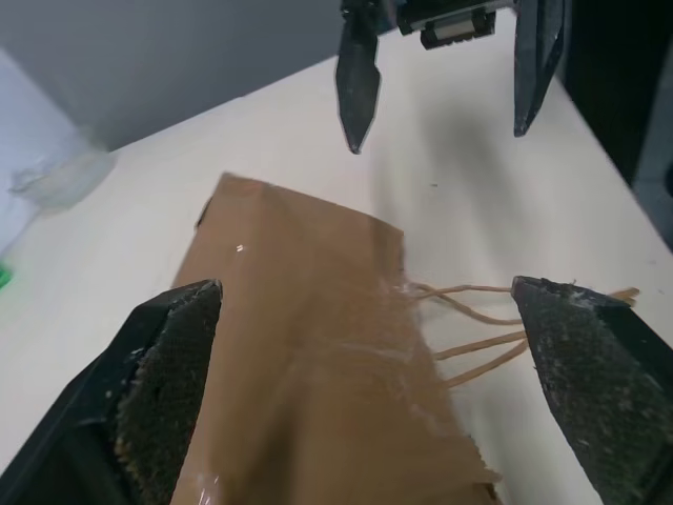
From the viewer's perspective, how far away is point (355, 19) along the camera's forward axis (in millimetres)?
190

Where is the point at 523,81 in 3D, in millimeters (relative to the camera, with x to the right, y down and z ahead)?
(61, -55, 133)

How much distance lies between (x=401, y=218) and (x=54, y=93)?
839mm

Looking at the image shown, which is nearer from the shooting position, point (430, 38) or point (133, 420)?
point (133, 420)

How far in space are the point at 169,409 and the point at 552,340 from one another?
0.245 feet

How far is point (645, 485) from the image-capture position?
61 mm

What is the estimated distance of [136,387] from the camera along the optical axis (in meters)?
0.061

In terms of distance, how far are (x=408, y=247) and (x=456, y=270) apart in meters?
0.044

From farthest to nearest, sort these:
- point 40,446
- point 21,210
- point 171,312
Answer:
1. point 21,210
2. point 171,312
3. point 40,446

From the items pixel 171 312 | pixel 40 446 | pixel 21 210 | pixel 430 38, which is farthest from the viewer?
pixel 21 210

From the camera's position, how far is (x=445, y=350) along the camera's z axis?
8.82 inches

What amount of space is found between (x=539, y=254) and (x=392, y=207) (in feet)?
0.399

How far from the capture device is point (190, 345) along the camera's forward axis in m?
0.082

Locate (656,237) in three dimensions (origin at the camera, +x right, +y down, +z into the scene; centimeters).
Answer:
(17.7, -0.9, 22.5)

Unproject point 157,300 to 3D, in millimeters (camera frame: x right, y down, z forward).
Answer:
(-36, 10, 84)

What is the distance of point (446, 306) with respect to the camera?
0.246 meters

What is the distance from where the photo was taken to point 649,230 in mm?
229

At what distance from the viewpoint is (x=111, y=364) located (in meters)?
0.064

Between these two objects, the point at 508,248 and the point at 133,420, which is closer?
the point at 133,420

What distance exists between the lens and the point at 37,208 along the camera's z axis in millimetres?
756

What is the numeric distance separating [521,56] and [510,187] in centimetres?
17.3

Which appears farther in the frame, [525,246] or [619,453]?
[525,246]
